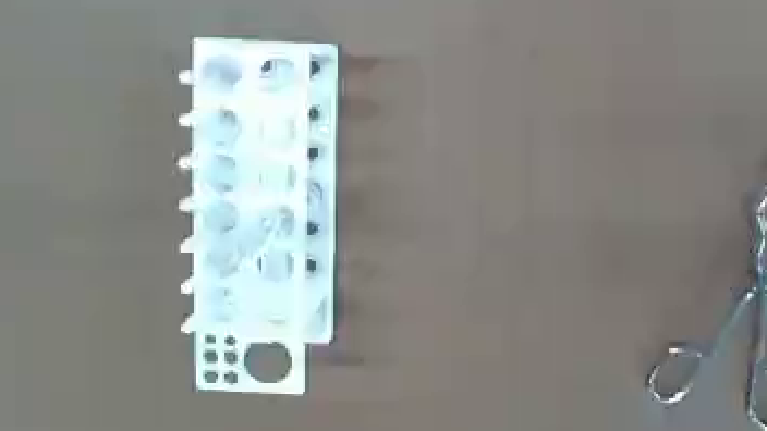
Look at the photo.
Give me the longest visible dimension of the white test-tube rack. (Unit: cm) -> Around 22.2 centimeters
